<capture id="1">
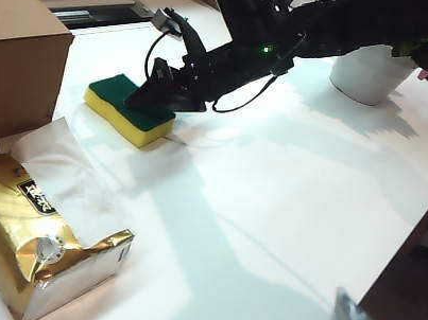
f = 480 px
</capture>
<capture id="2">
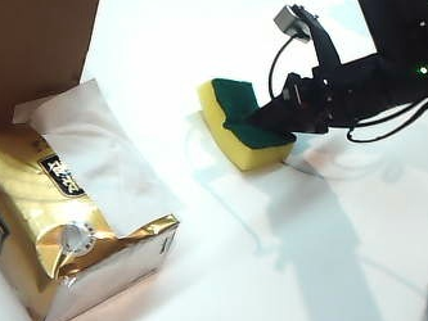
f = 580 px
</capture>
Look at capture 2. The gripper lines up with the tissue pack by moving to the left.
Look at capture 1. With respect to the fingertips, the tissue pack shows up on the left side of the frame.
